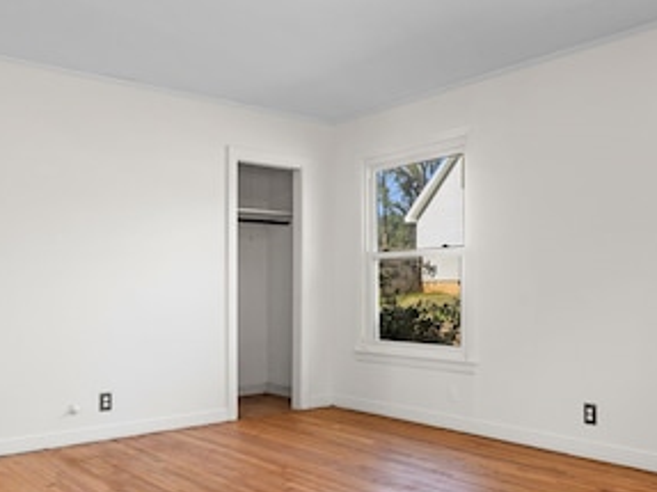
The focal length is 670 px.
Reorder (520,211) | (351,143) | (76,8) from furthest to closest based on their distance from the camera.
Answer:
(351,143) → (520,211) → (76,8)

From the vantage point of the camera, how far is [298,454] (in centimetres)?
432

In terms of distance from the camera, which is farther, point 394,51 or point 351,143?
point 351,143

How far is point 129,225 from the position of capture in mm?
5098

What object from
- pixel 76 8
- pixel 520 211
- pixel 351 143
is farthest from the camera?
pixel 351 143

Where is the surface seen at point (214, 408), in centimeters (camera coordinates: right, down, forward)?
(-92, 133, 540)

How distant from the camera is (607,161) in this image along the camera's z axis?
4171 millimetres

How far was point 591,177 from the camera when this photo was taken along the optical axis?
4248 mm

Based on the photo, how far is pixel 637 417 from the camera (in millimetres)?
3870

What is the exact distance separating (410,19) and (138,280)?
2.72 meters

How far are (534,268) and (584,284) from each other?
39 centimetres

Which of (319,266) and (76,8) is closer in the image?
(76,8)

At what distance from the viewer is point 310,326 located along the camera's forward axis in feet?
19.9

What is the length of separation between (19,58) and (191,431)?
9.42 feet

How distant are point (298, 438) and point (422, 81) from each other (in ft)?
9.20

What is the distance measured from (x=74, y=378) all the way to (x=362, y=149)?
3.04m

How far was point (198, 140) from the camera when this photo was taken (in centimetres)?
550

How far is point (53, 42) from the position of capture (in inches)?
172

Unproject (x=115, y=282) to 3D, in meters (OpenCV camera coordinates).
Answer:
(-1.56, 0.29, 5.00)

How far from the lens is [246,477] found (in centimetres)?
380

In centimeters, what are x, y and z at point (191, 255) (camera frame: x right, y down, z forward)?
(-109, 9, 540)

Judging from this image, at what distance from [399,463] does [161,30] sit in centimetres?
299

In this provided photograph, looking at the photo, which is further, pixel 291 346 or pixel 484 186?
pixel 291 346
